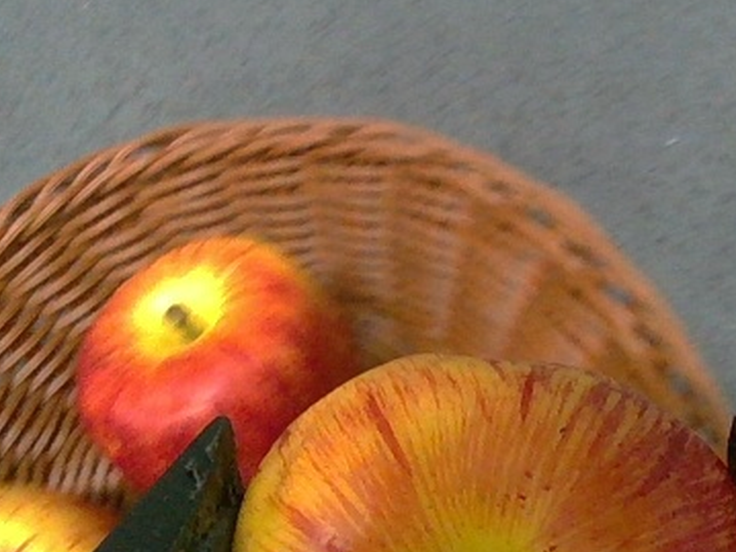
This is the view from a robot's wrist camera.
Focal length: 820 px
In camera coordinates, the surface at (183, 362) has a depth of 0.197 m.
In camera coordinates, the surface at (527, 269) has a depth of 0.227 m.
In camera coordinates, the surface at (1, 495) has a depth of 0.194 m.
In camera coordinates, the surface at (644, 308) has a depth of 0.204 m.
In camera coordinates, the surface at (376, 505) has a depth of 0.083 m.
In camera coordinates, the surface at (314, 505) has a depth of 0.084 m.
